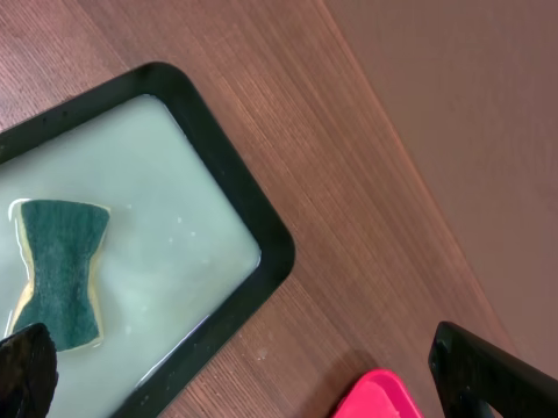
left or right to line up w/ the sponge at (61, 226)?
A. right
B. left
B
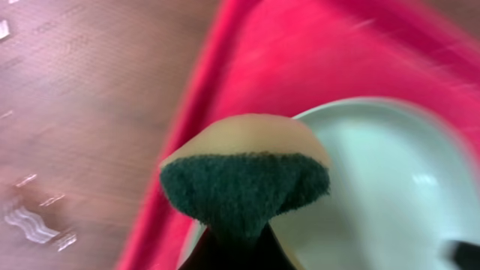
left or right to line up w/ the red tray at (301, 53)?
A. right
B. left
A
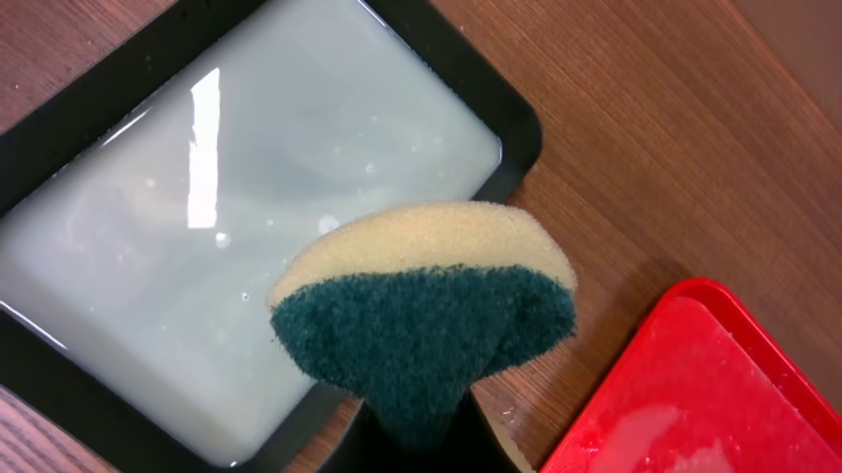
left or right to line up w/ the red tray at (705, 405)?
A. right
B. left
A
